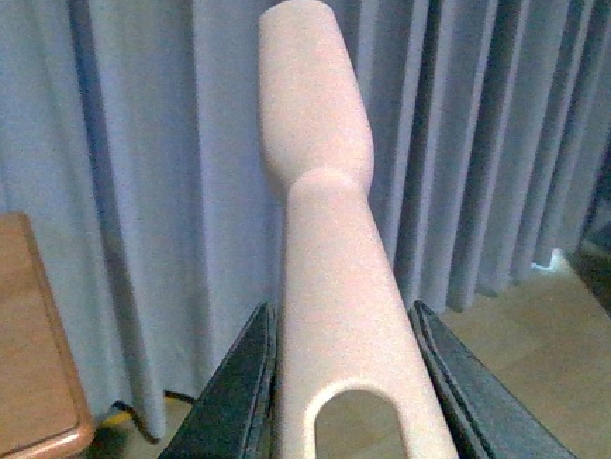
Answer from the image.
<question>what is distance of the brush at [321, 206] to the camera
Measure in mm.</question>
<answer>116</answer>
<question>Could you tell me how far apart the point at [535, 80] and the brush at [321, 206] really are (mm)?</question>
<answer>1069</answer>
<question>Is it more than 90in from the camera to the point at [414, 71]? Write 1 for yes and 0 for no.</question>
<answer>0</answer>
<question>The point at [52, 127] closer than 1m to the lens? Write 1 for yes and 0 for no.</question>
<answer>1</answer>
